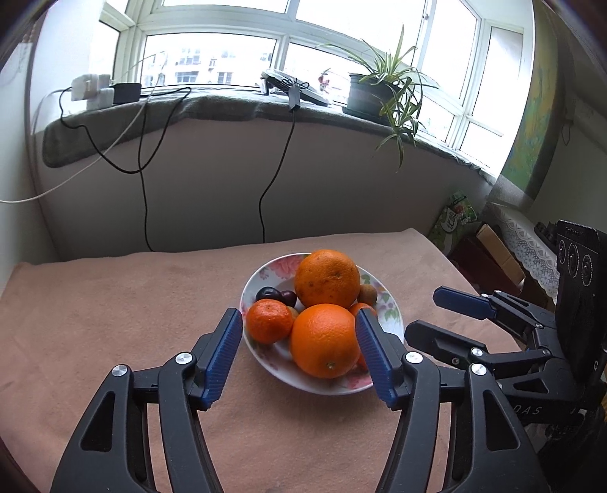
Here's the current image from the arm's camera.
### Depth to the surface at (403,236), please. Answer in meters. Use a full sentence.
The surface at (403,236) is at a depth of 0.457 m.

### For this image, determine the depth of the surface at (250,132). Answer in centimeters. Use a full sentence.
The camera is separated from the surface at (250,132) by 36.1 cm.

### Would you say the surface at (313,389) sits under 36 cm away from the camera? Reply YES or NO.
YES

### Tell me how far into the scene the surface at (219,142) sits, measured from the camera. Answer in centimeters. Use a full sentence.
The camera is separated from the surface at (219,142) by 34.8 cm.

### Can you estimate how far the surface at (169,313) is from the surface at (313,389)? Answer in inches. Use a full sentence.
The surface at (313,389) and the surface at (169,313) are 6.7 in apart.

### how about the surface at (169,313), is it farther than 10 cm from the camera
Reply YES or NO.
YES

